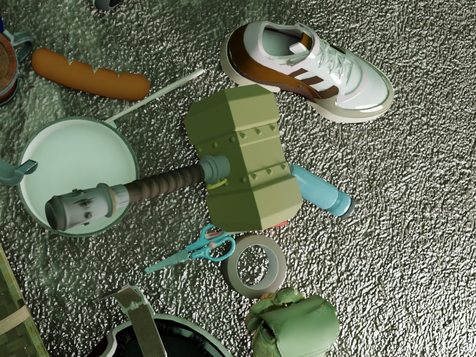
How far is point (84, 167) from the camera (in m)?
0.574
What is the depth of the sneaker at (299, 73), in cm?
68.5
